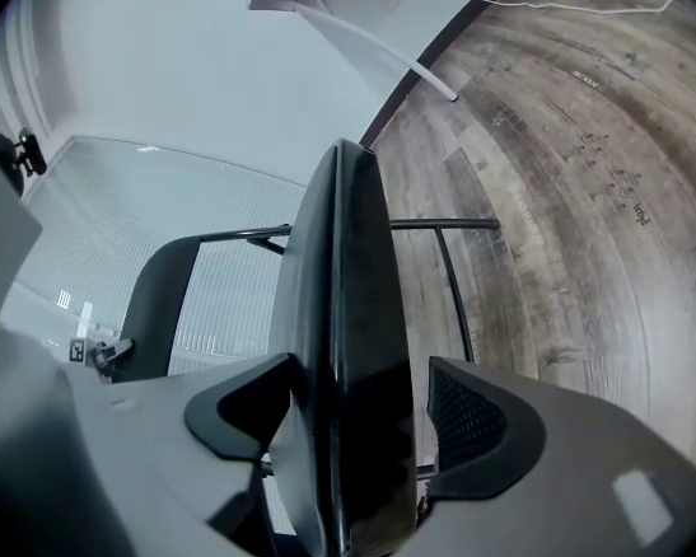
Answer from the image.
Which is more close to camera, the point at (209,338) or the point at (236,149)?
The point at (209,338).
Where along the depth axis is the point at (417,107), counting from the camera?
Around 675 mm.
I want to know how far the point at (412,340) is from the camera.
Around 543 mm.
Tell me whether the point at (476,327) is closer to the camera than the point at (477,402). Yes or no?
No.
